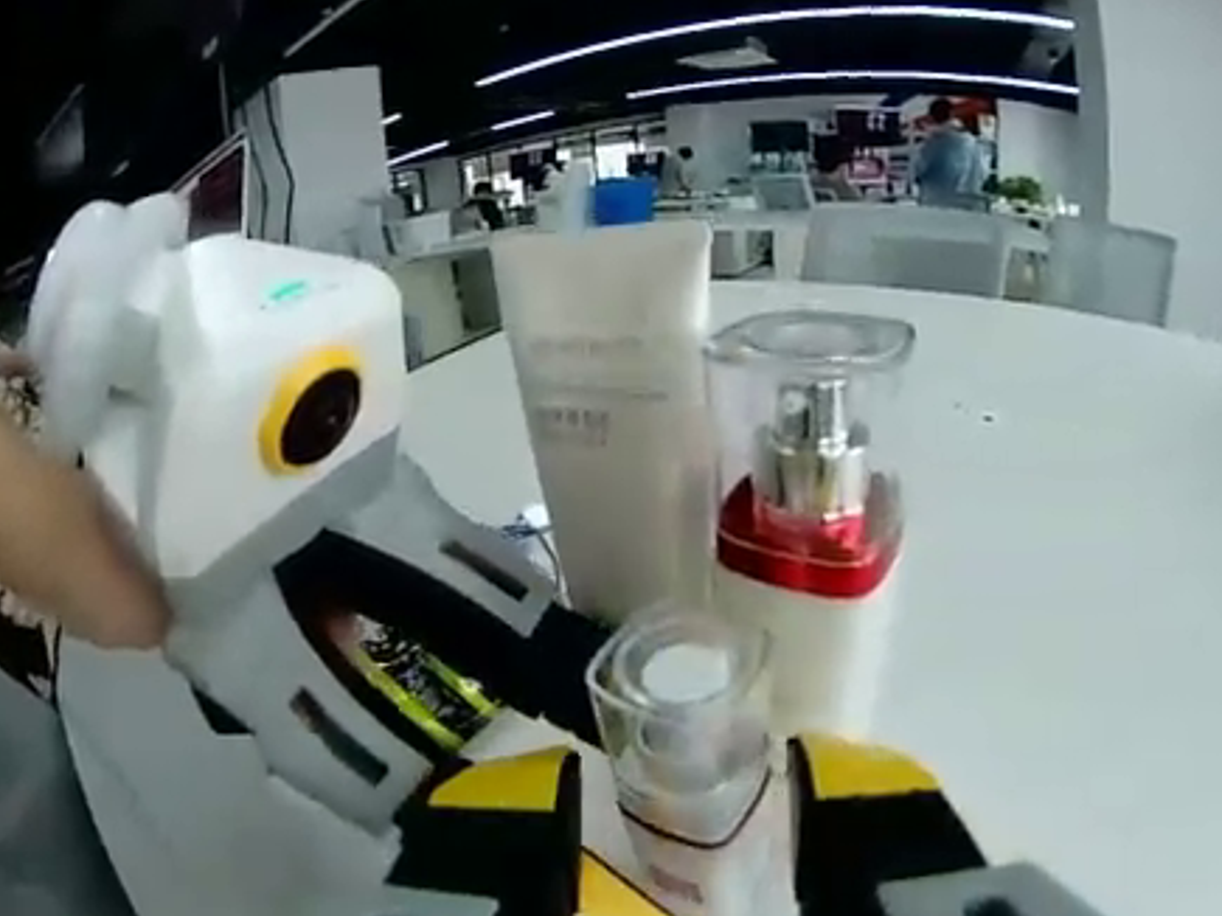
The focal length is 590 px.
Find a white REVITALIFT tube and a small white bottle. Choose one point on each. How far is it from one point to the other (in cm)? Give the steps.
White REVITALIFT tube: pixel (608, 304), depth: about 12.5 cm
Small white bottle: pixel (799, 380), depth: about 10.7 cm
Gap across the image: about 4.3 cm
Depth gap = 12.5 - 10.7 = 1.8 cm
Distance = sqrt(gap across the image^2 + depth gap^2) = sqrt(4.3^2 + 1.8^2) = 4.7 cm
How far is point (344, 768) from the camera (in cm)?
10.1
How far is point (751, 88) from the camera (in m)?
4.622
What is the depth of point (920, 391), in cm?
51.5
